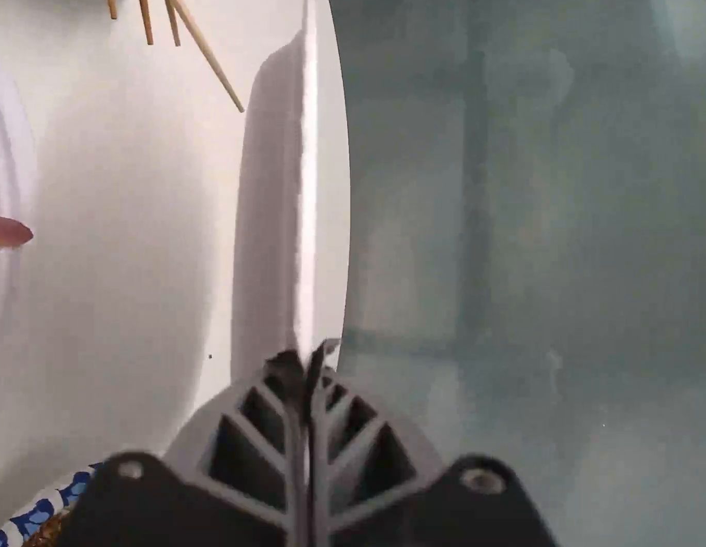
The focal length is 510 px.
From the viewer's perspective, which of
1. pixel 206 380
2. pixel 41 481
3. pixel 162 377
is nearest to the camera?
pixel 41 481

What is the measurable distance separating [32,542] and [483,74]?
3.541 ft

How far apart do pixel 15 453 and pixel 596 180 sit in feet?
3.11

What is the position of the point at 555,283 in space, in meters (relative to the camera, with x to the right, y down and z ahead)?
(0.344, 0.018, 0.865)

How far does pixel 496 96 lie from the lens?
101.3 centimetres

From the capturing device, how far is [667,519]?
0.71 m

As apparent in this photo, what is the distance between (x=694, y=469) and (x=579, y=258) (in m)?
0.37

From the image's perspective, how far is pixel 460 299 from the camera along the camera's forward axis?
0.89 meters

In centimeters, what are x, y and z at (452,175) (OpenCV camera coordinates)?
(19.6, -19.0, 97.5)

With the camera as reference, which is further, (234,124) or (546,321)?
(546,321)

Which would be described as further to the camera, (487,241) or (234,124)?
(487,241)

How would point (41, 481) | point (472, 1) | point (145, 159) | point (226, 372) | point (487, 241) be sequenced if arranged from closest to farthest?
1. point (41, 481)
2. point (145, 159)
3. point (226, 372)
4. point (487, 241)
5. point (472, 1)

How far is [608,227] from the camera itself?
876mm

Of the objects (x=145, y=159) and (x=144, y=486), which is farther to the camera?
(x=145, y=159)

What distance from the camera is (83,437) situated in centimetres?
28.6

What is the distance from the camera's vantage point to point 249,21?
460 mm

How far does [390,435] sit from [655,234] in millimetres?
920

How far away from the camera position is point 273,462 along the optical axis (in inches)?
3.38

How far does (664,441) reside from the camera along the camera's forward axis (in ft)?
2.45

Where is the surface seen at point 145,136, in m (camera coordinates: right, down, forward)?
(-0.141, -0.093, 0.324)

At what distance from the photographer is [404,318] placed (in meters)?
0.90

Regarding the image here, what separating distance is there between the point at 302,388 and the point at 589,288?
2.756 ft

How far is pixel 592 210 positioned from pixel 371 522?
0.94 metres
